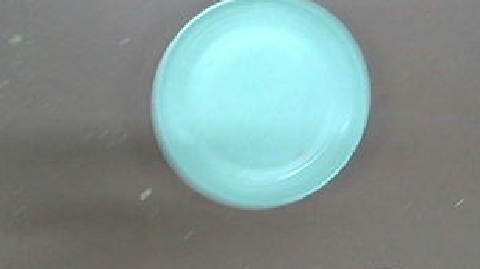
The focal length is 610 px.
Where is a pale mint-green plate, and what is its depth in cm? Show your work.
Pixel: (260, 102)
Edges: (182, 178), (338, 22)
Size in pixels = √((338 - 182)² + (178 - 22)²) = 221 px
Real size ≈ 20.4 cm
Distance = focal length × real size / size in pixels = 610 × 20.4 / 221 = 56.3 cm
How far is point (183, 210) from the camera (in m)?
0.58
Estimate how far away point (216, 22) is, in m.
0.56
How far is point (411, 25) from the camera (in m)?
0.59
